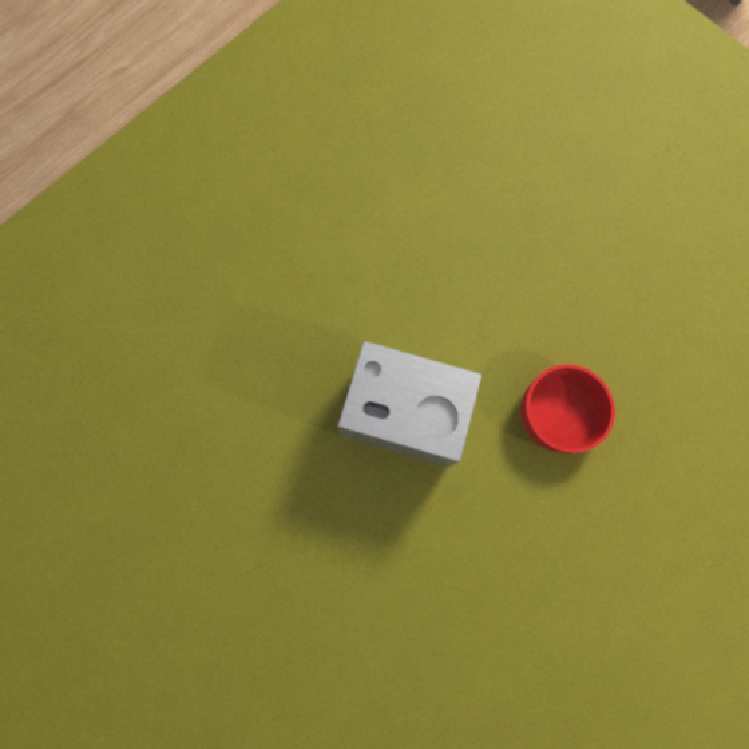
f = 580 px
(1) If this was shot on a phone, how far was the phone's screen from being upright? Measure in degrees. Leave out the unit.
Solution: 77
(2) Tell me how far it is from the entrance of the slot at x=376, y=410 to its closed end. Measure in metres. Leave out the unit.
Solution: 0.021
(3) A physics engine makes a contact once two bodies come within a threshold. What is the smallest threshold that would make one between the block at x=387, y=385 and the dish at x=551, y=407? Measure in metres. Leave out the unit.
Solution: 0.047
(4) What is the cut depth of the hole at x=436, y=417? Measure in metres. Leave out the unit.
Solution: 0.005
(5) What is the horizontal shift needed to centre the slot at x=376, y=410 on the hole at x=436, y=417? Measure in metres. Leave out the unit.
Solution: 0.046
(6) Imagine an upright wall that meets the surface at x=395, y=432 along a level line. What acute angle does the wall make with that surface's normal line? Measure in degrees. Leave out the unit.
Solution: 0
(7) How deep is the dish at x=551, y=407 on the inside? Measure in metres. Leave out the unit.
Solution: 0.022
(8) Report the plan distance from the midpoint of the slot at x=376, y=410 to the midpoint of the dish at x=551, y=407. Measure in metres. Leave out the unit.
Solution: 0.166
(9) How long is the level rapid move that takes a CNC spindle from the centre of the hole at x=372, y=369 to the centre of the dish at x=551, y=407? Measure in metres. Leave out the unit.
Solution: 0.170
